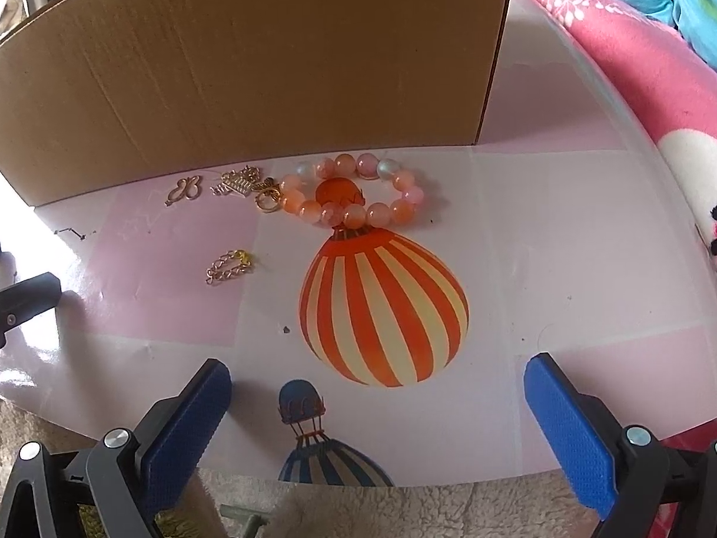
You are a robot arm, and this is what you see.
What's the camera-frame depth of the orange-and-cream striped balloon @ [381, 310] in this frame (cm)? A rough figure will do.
It's about 12 centimetres away.

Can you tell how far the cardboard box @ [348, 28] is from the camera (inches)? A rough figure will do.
I'd estimate 4 inches.

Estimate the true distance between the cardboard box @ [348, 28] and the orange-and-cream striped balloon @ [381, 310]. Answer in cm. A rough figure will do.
Around 10 centimetres, point to point.

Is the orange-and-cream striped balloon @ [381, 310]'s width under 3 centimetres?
no

